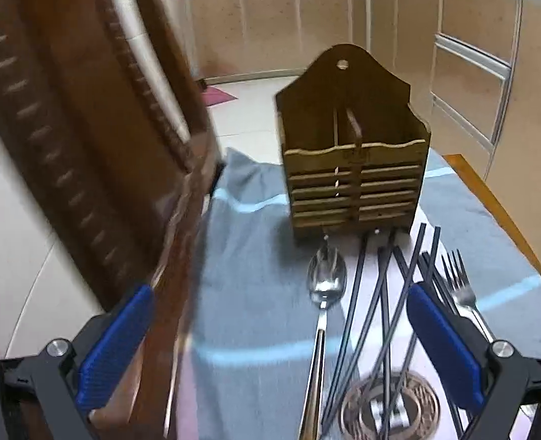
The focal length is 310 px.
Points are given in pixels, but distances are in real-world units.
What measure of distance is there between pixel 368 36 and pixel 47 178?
1883 millimetres

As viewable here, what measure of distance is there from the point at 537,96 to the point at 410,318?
75.0 centimetres

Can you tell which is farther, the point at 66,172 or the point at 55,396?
the point at 66,172

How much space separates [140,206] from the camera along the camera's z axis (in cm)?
21.3

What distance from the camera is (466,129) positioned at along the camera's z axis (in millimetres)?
819

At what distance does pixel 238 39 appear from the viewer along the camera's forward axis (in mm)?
1883

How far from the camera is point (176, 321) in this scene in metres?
0.217

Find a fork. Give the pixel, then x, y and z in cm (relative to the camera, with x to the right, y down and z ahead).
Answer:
(464, 299), at (18.9, 8.2, 25.5)

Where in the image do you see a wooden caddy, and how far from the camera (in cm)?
(353, 163), 26.9 cm

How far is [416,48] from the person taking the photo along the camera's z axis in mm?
1019

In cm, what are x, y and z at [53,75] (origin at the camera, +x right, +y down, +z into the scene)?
(-12.7, -7.9, 13.2)

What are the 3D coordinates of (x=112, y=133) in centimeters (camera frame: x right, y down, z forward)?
(-11.1, -5.8, 18.9)

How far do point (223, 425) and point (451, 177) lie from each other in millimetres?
399

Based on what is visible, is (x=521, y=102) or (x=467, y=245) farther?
(x=521, y=102)

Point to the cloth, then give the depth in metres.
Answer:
[249, 279], 0.322 metres

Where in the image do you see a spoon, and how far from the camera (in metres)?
(322,319), 0.277 metres

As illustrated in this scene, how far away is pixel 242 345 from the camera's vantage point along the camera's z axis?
0.873 feet

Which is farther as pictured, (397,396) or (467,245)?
(467,245)

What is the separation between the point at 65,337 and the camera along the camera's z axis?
57.0cm

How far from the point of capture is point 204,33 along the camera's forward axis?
72.58 inches

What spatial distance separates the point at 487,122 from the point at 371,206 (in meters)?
0.688
